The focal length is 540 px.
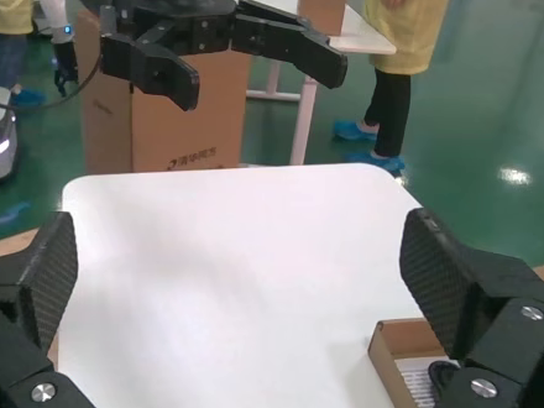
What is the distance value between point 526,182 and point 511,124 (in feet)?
2.15

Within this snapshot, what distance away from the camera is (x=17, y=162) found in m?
2.28

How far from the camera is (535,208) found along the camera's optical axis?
251.4 centimetres

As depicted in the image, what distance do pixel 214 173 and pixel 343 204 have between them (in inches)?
8.95

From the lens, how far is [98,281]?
27.17 inches

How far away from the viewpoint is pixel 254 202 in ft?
2.90

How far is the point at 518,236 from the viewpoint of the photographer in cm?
232.7

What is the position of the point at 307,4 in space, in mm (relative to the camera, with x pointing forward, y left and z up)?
(2154, -133, 791)

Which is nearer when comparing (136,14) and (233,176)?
(136,14)

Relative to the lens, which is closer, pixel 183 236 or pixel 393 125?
pixel 183 236

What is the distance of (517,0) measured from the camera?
18.212ft

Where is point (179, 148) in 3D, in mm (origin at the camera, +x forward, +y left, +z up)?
(1539, 269, 159)

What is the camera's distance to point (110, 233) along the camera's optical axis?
781mm

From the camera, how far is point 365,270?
30.32 inches

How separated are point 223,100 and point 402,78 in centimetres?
112.0

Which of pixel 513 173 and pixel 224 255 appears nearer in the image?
pixel 224 255

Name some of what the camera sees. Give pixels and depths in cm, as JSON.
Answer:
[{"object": "tall brown carton", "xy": [165, 119], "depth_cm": 145.7}]

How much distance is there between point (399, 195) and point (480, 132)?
7.829 ft
